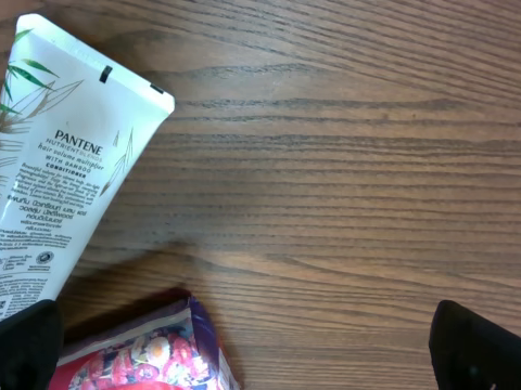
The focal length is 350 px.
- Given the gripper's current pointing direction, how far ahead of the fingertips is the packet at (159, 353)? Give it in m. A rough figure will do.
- Depth-wise, along the approach, the packet at (159, 353) lies in front of the fingers by 0.06 meters.
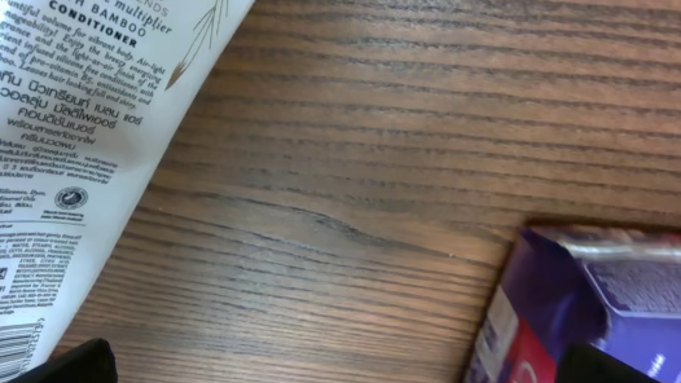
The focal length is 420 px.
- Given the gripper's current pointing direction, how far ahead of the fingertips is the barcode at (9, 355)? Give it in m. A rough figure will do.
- Depth-wise, along the approach, the barcode at (9, 355) lies in front of the fingers by 0.03 meters.
